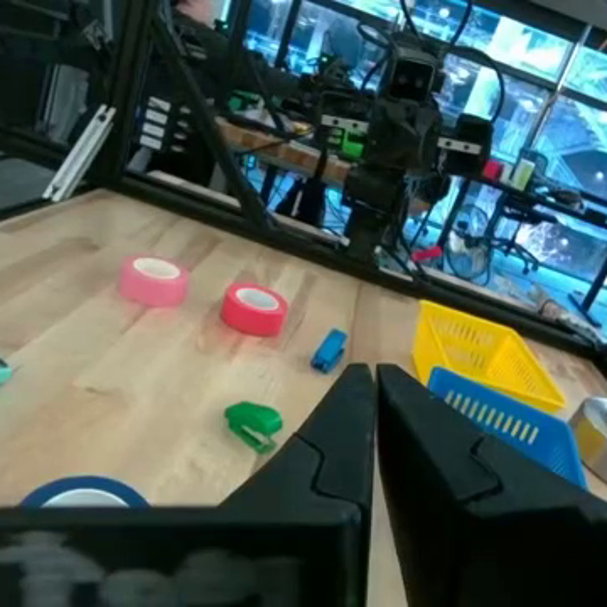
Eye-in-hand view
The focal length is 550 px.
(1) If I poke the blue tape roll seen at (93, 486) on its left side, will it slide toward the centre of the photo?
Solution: yes
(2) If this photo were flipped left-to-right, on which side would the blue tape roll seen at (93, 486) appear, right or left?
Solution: right
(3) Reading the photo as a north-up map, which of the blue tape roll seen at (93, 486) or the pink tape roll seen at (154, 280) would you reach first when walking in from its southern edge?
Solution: the blue tape roll
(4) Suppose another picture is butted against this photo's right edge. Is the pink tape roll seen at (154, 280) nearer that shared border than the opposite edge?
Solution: no
